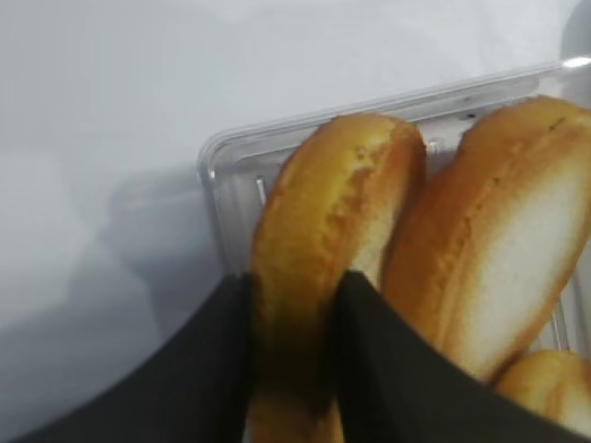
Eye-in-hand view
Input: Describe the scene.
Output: Several golden-brown, bread-like items sit in a clear container on a pale surface. Dark, blurry gripper fingers reach in from the bottom of the view, in front of one of the items.
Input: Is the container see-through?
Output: Yes, the container is clear.
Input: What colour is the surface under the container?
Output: The surface is white or pale grey.
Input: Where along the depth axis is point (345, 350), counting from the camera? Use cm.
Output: I'd say 10.2 cm.
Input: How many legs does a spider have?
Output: Eight legs
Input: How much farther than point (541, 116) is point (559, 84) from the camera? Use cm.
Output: About 5.2 cm.
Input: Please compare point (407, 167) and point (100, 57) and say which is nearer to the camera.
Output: Looks like point (407, 167).
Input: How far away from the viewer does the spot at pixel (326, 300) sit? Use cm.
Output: 11.4 cm.
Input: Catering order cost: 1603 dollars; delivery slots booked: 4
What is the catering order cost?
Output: 1603 dollars
